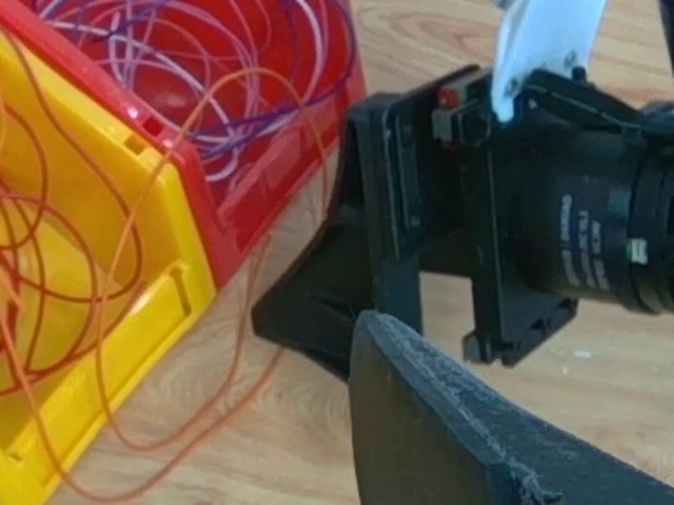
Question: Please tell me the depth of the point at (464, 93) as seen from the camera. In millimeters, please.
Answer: The distance from the camera to the point at (464, 93) is 356 mm.

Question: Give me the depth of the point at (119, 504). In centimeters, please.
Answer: The point at (119, 504) lies at roughly 41.8 cm from the camera.

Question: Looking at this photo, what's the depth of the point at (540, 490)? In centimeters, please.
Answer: The point at (540, 490) appears at a camera distance of 9.3 cm.

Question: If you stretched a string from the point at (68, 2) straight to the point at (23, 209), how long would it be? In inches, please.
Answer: The point at (23, 209) lies at a distance from the point at (68, 2) of about 4.0 in.

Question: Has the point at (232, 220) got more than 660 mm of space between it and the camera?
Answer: nope

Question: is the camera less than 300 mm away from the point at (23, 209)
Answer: nope

